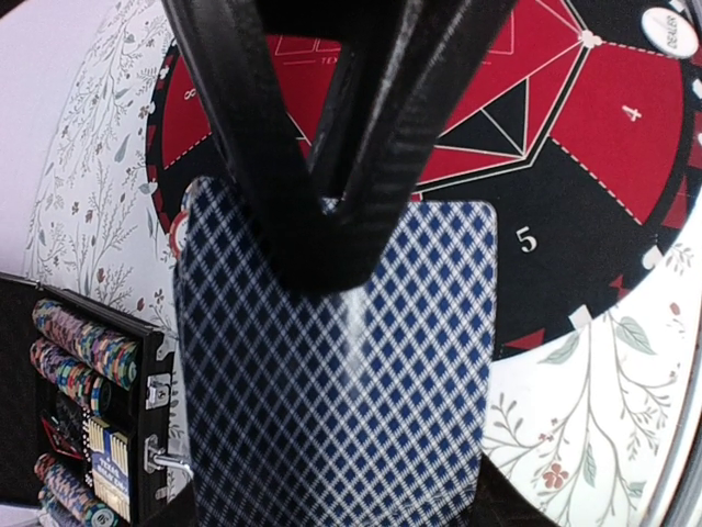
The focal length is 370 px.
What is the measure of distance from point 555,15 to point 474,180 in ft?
0.483

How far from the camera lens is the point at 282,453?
2.39 inches

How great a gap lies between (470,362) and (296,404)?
33 millimetres

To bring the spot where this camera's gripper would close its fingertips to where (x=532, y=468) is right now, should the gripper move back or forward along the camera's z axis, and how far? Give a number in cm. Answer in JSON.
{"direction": "forward", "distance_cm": 8.3}

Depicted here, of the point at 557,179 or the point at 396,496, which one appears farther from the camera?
the point at 557,179

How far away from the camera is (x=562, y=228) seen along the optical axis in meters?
0.188

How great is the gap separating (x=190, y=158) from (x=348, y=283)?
0.899ft

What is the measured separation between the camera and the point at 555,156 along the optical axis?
0.193 m

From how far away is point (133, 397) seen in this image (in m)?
0.234

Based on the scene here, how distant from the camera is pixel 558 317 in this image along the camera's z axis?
0.183 meters

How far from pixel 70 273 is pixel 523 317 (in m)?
0.434

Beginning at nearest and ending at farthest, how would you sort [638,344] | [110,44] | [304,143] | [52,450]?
[638,344]
[304,143]
[52,450]
[110,44]

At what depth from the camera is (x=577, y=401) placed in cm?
17.4

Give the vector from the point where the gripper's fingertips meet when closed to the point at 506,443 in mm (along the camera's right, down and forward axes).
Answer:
(91, 54, 91)

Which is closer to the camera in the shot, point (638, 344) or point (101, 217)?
point (638, 344)

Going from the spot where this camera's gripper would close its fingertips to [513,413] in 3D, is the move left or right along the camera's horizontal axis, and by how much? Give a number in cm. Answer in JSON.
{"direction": "right", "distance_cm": 9.4}

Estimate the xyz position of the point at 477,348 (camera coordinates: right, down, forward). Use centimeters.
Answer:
(2.4, 1.7, 6.6)

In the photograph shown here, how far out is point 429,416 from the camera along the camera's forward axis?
0.211 feet

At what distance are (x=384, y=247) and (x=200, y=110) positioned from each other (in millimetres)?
294

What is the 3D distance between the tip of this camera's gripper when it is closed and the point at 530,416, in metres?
0.141

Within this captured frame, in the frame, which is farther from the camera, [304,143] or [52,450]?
[52,450]

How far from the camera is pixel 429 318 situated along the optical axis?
66 millimetres

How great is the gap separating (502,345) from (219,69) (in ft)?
0.637

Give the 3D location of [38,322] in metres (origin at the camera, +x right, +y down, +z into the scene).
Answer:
(-0.310, 0.064, 0.284)

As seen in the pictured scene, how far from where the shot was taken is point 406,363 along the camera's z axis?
64mm

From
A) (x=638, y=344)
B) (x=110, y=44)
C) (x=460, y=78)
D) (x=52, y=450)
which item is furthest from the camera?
(x=110, y=44)

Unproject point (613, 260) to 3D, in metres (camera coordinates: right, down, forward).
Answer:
(0.150, 0.001, 0.175)
